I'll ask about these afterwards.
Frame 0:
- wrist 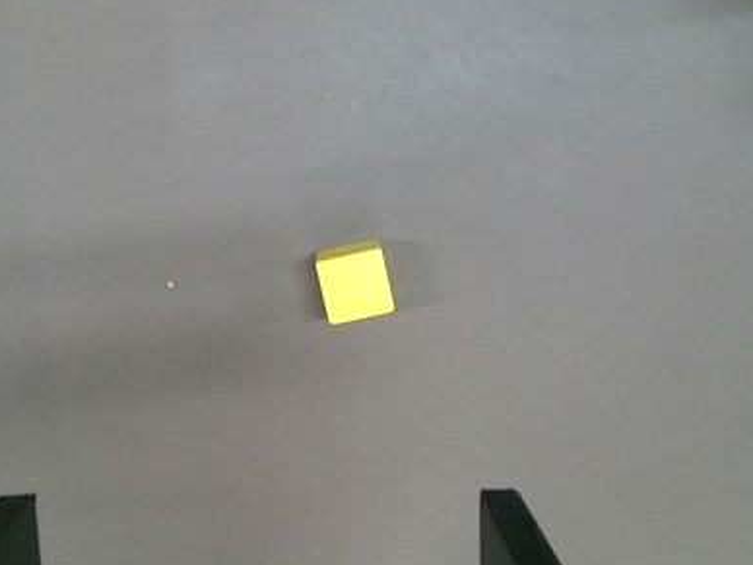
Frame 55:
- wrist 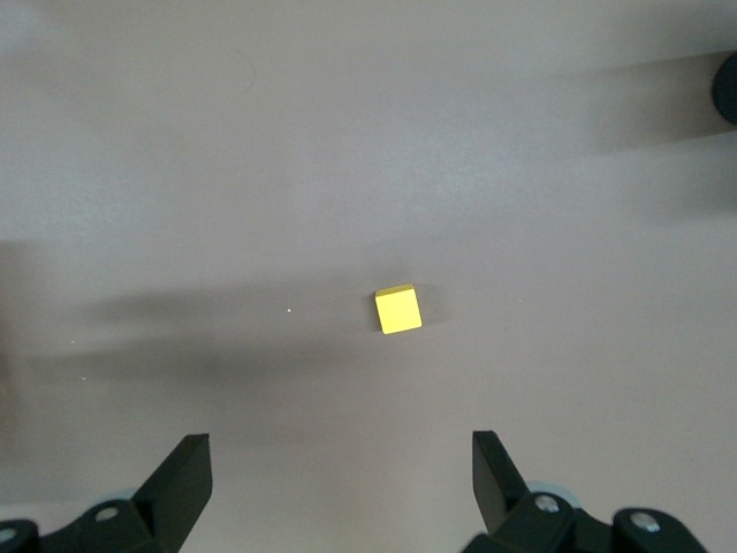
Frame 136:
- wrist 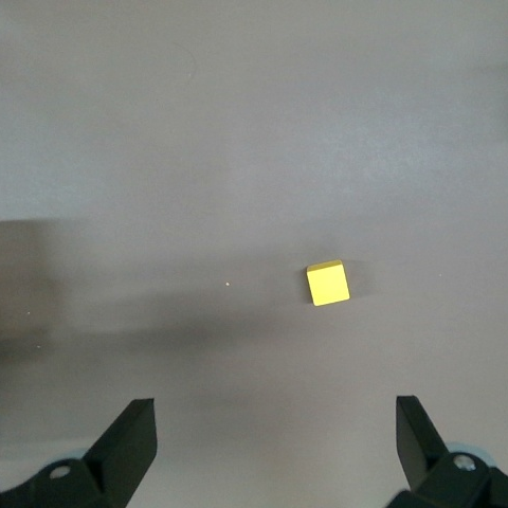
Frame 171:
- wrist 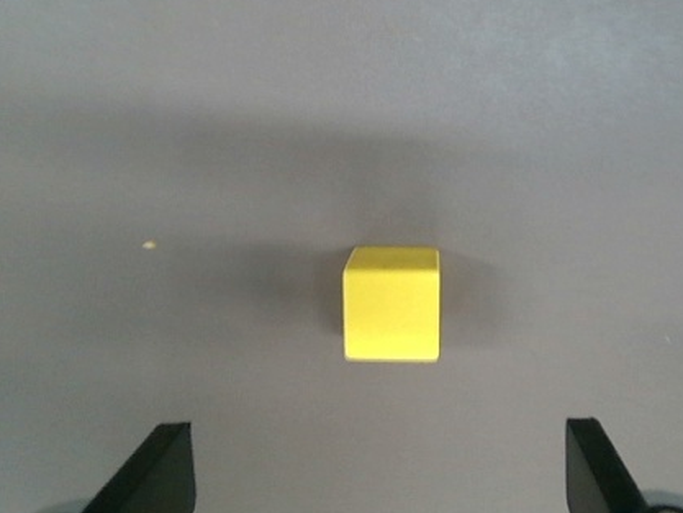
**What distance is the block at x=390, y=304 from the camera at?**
31.3 centimeters.

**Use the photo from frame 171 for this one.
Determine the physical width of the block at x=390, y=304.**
4.8 centimeters.

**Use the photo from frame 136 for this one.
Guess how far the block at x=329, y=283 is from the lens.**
55.2 centimeters.

